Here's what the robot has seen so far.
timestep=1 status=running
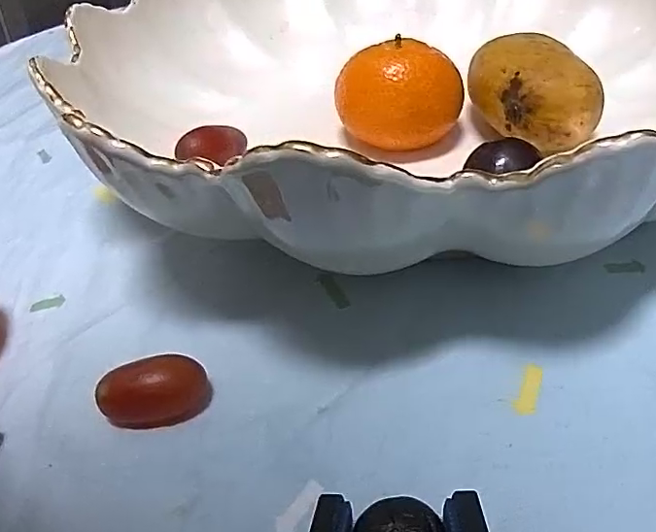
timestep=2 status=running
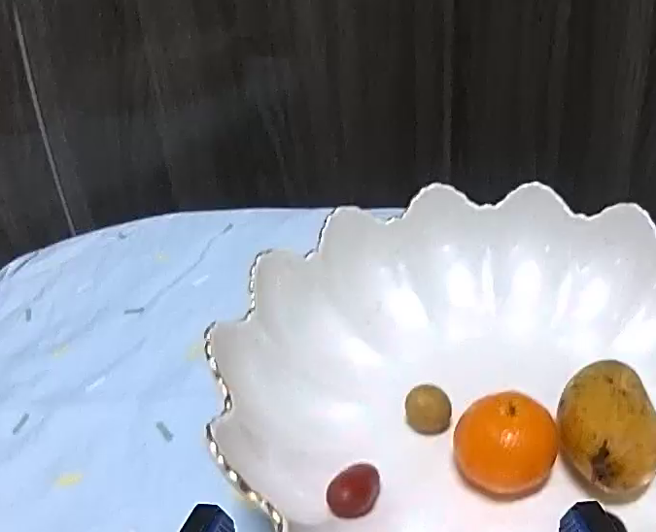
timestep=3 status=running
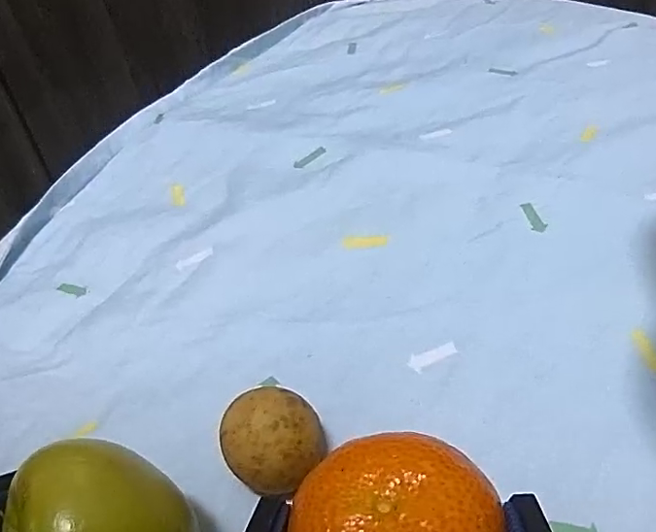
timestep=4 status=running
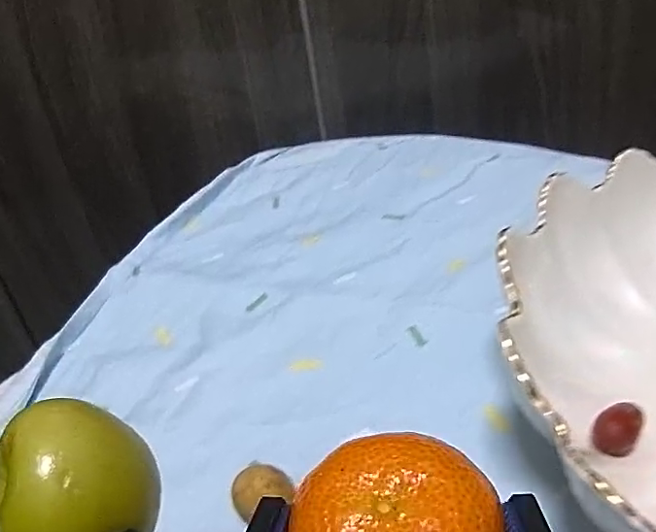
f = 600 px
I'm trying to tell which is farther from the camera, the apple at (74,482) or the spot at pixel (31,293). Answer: the spot at pixel (31,293)
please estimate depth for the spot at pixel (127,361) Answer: 323 mm
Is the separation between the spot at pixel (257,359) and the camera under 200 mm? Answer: no
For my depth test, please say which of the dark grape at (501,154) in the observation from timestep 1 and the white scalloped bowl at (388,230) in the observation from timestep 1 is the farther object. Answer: the dark grape
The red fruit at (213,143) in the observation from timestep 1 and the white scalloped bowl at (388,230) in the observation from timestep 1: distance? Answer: 105 mm
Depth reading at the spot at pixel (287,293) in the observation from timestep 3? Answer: 195 mm
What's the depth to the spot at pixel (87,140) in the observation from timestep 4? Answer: 555 mm
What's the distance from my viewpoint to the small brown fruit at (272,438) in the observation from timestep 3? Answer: 135 mm
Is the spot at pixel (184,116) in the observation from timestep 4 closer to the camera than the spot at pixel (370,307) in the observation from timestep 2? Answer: no
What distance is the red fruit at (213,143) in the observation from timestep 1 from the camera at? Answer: 208 mm
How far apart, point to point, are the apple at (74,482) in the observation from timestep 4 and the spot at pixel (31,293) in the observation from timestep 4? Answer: 596 mm
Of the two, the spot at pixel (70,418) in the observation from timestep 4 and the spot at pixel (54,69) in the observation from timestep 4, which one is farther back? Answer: the spot at pixel (54,69) in the observation from timestep 4
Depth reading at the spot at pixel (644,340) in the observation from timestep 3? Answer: 156 mm
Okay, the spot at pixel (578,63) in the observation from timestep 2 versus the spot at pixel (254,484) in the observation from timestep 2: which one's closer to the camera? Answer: the spot at pixel (254,484) in the observation from timestep 2
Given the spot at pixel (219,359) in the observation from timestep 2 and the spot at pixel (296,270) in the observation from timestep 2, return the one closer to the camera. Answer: the spot at pixel (219,359) in the observation from timestep 2
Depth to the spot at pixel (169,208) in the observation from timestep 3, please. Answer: 245 mm
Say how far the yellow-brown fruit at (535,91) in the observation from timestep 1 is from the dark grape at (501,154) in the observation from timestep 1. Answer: 34 mm
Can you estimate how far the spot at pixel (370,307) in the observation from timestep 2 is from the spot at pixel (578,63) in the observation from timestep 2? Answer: 322 mm
